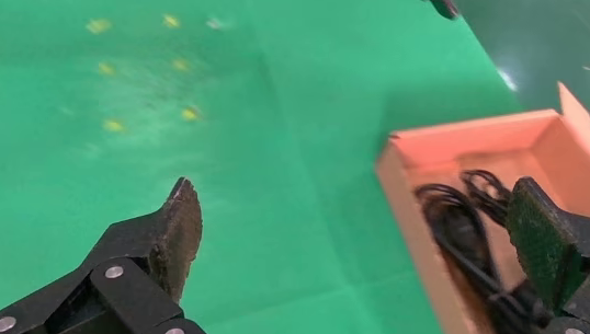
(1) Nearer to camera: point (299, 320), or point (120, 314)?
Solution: Point (120, 314).
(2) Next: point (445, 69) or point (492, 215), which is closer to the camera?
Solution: Point (492, 215).
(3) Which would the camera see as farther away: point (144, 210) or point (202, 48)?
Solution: Point (202, 48).
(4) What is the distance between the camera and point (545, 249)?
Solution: 12.0 cm.
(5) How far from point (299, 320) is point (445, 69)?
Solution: 32.4 cm.
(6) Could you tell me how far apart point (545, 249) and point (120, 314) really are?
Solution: 10.1 cm.
